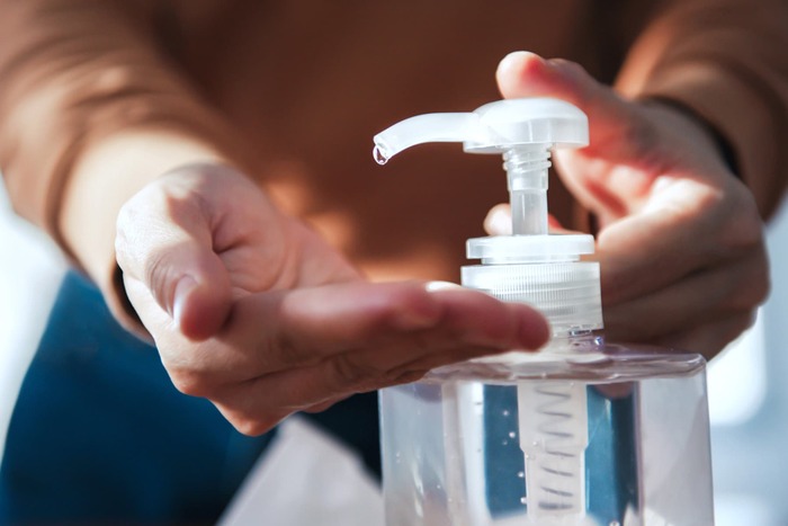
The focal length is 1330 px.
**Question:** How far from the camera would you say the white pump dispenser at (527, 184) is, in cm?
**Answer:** 32.1 cm.

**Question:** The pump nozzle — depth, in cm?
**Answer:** 31.5 cm.

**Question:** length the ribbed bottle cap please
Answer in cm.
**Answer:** 3.4 cm.

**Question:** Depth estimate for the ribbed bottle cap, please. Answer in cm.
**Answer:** 31.6 cm.

